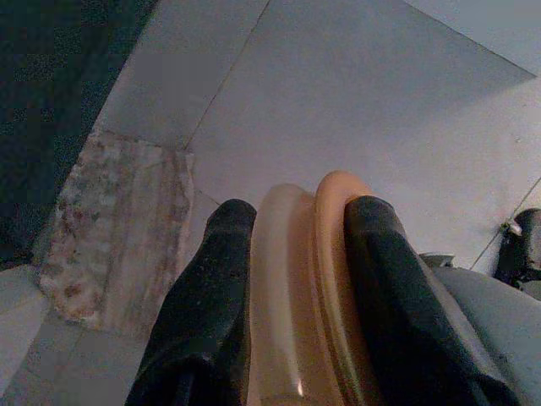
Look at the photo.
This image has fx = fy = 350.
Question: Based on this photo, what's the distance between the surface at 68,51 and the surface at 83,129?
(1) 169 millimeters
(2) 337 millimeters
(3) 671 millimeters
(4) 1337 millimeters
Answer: 1

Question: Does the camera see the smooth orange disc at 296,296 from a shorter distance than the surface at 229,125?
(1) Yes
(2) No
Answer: 1

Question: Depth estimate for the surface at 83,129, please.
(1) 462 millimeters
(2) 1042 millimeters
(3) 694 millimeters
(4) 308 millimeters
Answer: 3

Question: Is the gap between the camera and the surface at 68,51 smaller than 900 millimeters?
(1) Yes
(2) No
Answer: 1

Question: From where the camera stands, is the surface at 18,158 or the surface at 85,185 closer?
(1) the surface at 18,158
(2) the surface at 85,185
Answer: 1

